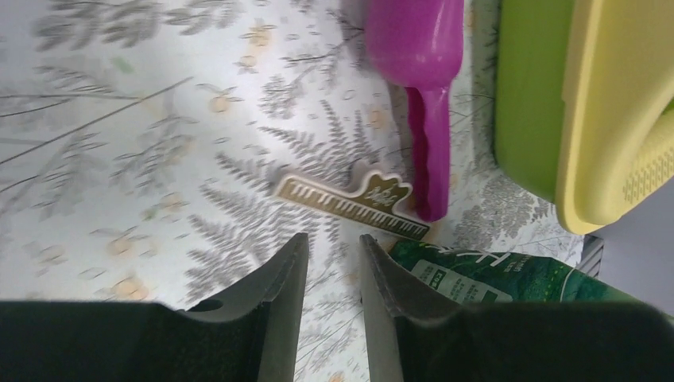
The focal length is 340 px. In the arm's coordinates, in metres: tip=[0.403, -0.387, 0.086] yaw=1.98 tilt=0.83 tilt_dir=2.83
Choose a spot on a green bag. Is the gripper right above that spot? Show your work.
Green bag: at (476, 276)
Going straight down, the gripper lands at: (262, 196)
Error right in the picture ~ 0.117 m
Error up in the picture ~ -0.059 m
Picture right, in the arm's axes = (cos(yaw), sin(yaw)) = (cos(1.98), sin(1.98)) = (-0.398, 0.917)
Picture up, in the arm's axes = (-sin(yaw), cos(yaw)) = (-0.917, -0.398)
Move = error right * picture right + error up * picture up = 0.117 * (-0.398, 0.917) + (-0.059) * (-0.917, -0.398) = (0.008, 0.131) m
Goal = tip + move = (0.403, -0.387) + (0.008, 0.131) = (0.411, -0.256) m
Length of the move = sqrt(0.008**2 + 0.131**2) = 0.131 m
Lined up (within 0.02 m)? 0.131 >= 0.02, so no
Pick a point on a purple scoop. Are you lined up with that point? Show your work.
Purple scoop: at (412, 27)
Going straight down, the gripper lands at: (262, 196)
Error right in the picture ~ 0.066 m
Error up in the picture ~ 0.094 m
Picture right, in the arm's axes = (cos(yaw), sin(yaw)) = (cos(1.98), sin(1.98)) = (-0.398, 0.917)
Picture up, in the arm's axes = (-sin(yaw), cos(yaw)) = (-0.917, -0.398)
Move = error right * picture right + error up * picture up = 0.066 * (-0.398, 0.917) + 0.094 * (-0.917, -0.398) = (-0.112, 0.023) m
Goal = tip + move = (0.403, -0.387) + (-0.112, 0.023) = (0.291, -0.364) m
Length of the move = sqrt((-0.112)**2 + 0.023**2) = 0.114 m
Lined up (within 0.02 m)? 0.114 >= 0.02, so no
